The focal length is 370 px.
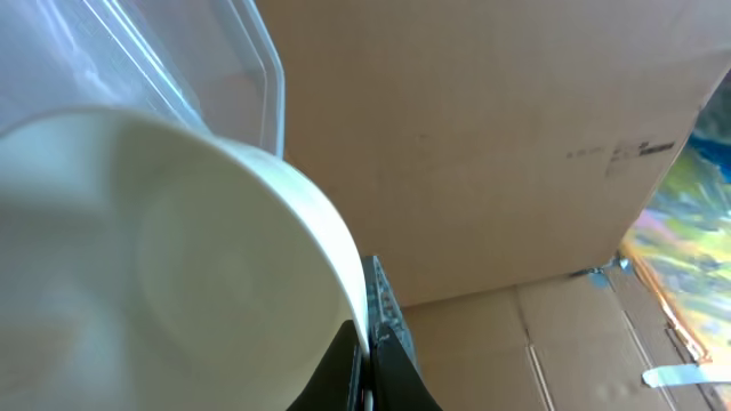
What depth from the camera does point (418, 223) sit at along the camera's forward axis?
2.946 feet

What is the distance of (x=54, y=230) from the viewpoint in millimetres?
110

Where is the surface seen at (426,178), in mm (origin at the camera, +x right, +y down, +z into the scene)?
(125, -59, 778)

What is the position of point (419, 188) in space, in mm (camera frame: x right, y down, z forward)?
(114, -39, 801)

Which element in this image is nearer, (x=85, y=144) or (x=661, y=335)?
(x=85, y=144)

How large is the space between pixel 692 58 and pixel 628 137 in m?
0.168

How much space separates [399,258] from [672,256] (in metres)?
0.945

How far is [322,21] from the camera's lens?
0.511m

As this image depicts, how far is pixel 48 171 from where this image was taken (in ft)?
0.327

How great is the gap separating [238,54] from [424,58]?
33.0 centimetres

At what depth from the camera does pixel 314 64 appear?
0.560m

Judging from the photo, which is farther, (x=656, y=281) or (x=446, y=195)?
(x=656, y=281)

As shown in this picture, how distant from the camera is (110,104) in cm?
26.1

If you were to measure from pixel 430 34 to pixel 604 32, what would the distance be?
27.5 centimetres

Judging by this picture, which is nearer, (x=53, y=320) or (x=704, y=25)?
(x=53, y=320)

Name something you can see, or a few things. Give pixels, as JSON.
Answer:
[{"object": "bowl", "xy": [171, 251]}]

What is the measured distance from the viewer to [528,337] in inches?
45.77

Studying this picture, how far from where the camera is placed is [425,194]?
0.817 metres
